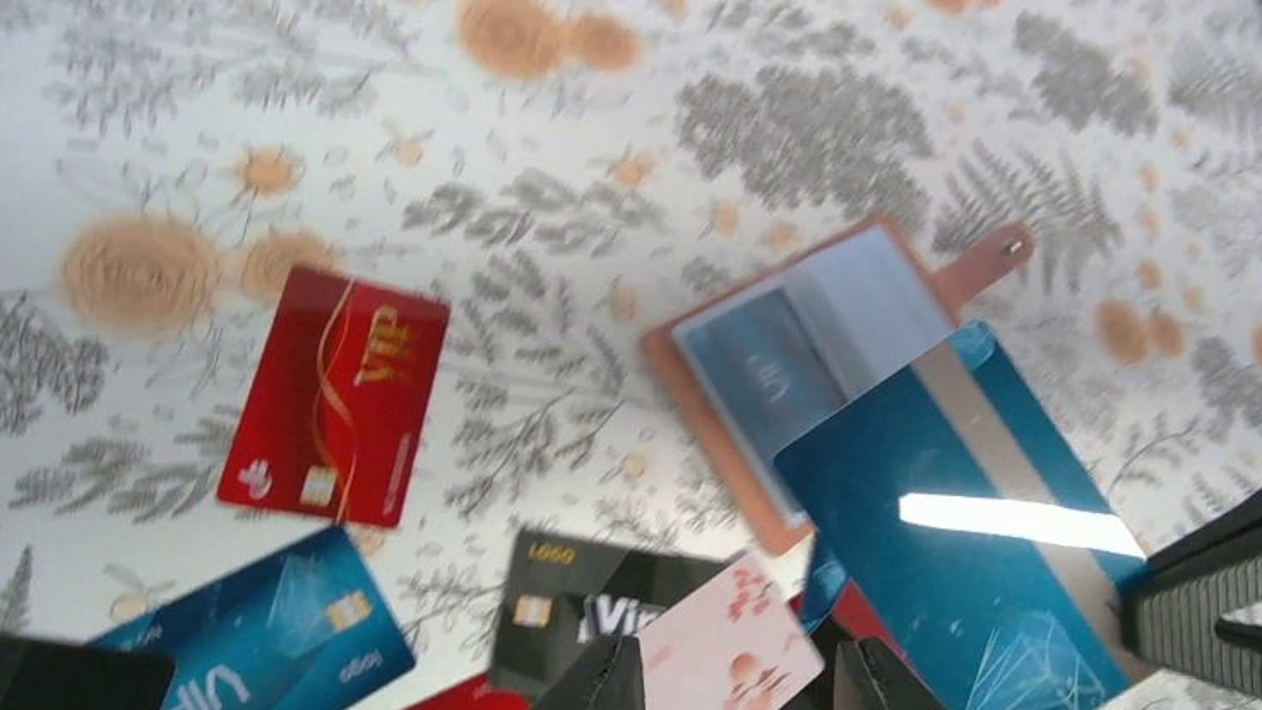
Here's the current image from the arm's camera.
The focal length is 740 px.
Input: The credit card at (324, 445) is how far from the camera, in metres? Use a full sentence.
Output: The depth of the credit card at (324, 445) is 0.243 m.
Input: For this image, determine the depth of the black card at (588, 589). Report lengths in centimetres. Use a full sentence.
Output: The black card at (588, 589) is at a depth of 26.4 cm.
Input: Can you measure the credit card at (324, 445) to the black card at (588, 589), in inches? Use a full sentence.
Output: The direct distance between the credit card at (324, 445) and the black card at (588, 589) works out to 4.0 in.
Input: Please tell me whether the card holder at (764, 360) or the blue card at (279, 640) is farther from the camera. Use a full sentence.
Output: Between the card holder at (764, 360) and the blue card at (279, 640), the greater distance from the camera belongs to the card holder.
